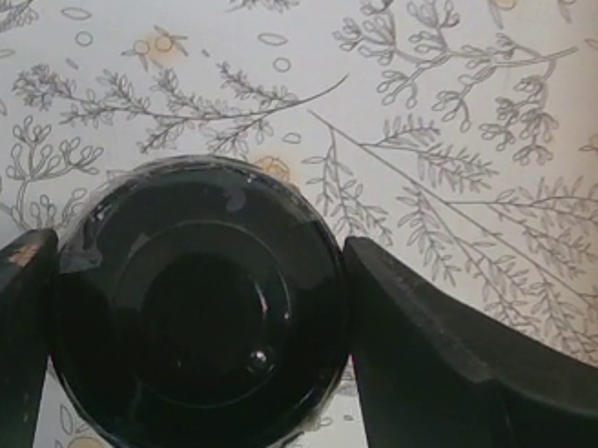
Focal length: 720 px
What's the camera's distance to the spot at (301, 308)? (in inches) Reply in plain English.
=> Maybe 5.1 inches.
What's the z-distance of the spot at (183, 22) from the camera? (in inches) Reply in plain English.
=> It's 11.0 inches away.
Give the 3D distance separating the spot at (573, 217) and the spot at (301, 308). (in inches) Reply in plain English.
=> I'd say 7.9 inches.
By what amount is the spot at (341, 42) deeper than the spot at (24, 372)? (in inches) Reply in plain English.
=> I'd say 6.7 inches.
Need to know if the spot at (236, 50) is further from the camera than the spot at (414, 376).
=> Yes
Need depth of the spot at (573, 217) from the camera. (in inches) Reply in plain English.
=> 11.8 inches.
